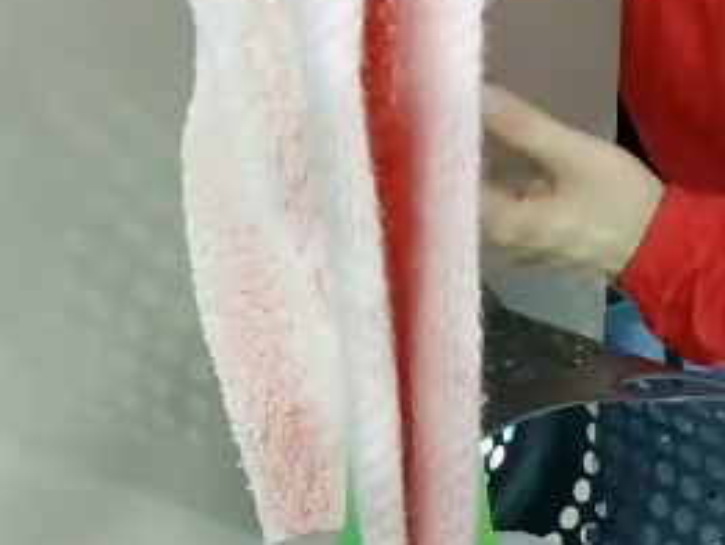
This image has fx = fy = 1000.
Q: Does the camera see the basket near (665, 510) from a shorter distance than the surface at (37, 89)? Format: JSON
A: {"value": false}
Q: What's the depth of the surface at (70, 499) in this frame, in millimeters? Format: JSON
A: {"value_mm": 543}
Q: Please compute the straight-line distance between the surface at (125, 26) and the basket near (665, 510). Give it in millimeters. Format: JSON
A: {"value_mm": 406}
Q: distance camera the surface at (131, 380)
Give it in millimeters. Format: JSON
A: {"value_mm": 537}
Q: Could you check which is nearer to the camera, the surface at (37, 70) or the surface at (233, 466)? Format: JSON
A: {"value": "surface at (37, 70)"}
